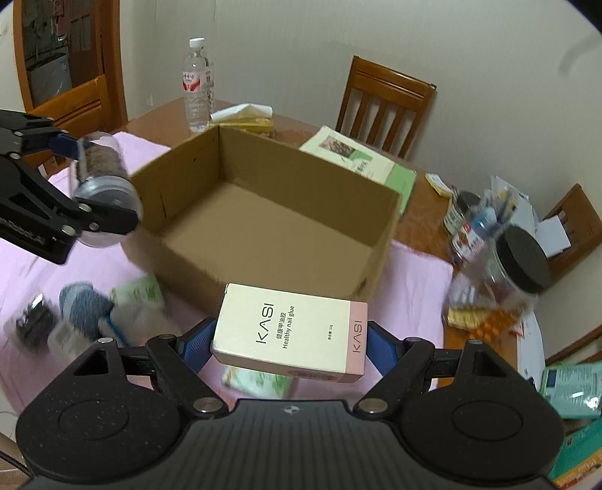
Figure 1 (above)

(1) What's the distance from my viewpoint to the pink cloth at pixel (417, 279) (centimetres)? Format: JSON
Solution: {"value_cm": 38.6}
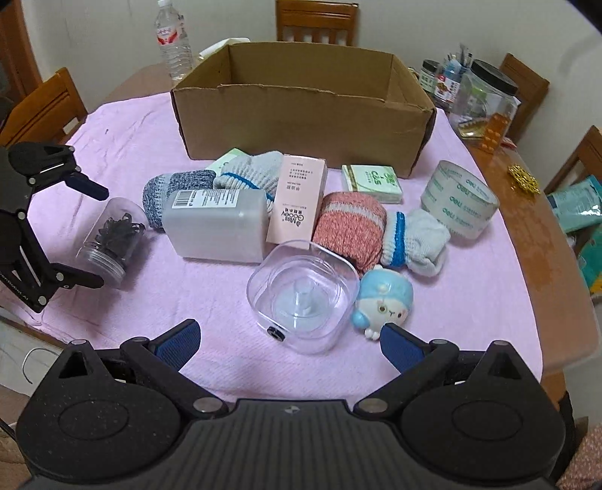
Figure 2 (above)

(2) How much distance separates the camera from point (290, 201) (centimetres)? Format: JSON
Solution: {"value_cm": 23.9}
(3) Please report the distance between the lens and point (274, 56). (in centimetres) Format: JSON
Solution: {"value_cm": 38.1}
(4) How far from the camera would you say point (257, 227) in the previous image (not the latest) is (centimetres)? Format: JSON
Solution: {"value_cm": 39.1}
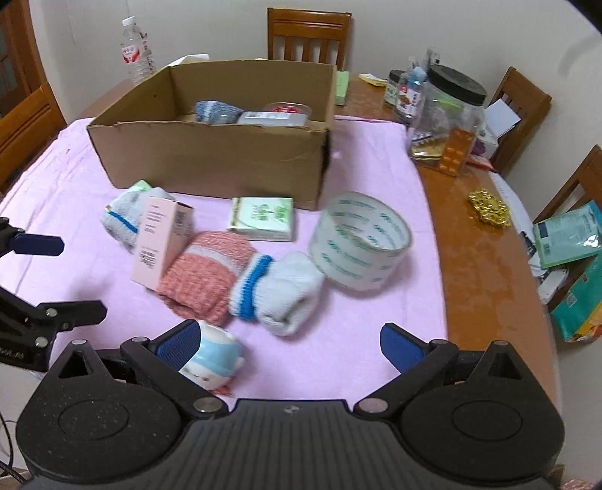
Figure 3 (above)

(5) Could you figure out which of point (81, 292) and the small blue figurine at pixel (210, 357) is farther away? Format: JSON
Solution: {"value": "point (81, 292)"}
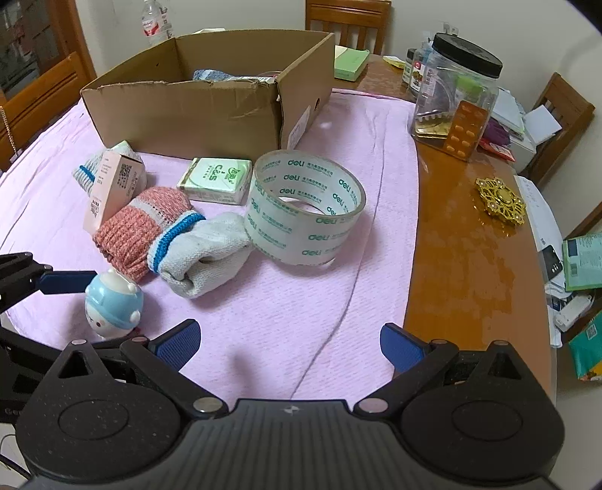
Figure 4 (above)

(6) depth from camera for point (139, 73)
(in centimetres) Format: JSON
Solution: {"value_cm": 33.2}
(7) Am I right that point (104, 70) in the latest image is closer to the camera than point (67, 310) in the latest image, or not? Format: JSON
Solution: {"value": false}
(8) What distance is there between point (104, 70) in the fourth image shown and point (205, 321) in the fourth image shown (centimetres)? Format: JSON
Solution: {"value_cm": 174.3}
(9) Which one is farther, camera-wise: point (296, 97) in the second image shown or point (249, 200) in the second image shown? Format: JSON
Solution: {"value": "point (296, 97) in the second image shown"}
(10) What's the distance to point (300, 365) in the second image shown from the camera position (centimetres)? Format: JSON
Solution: {"value_cm": 19.3}
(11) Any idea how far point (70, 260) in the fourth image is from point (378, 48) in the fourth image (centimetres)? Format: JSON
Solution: {"value_cm": 129.2}
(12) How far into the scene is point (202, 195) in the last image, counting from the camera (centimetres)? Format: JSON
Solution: {"value_cm": 25.4}
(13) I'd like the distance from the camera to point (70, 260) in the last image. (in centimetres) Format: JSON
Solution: {"value_cm": 22.6}
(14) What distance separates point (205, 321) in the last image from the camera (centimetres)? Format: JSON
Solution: {"value_cm": 20.6}
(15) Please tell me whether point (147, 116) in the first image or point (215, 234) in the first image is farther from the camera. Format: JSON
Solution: {"value": "point (147, 116) in the first image"}
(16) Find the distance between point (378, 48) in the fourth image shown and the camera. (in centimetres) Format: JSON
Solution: {"value_cm": 91.6}
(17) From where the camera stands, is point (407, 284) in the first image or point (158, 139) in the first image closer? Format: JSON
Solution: {"value": "point (407, 284) in the first image"}
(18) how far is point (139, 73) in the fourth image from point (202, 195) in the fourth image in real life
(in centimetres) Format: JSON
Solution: {"value_cm": 31.7}
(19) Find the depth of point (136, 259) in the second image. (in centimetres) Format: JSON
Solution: {"value_cm": 26.3}
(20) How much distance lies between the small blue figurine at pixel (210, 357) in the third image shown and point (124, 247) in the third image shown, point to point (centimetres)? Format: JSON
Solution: {"value_cm": 19.5}
